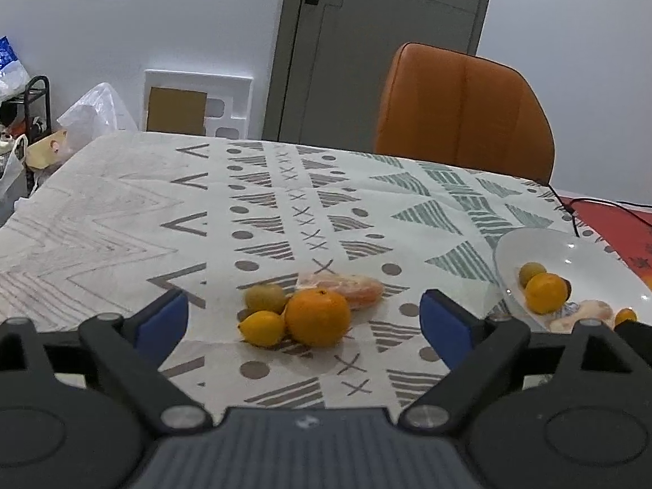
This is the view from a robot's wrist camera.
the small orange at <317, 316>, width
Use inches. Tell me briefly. Around 1.7 inches across.
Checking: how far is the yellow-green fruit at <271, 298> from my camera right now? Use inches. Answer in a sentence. The yellow-green fruit at <271, 298> sits about 10.7 inches away.
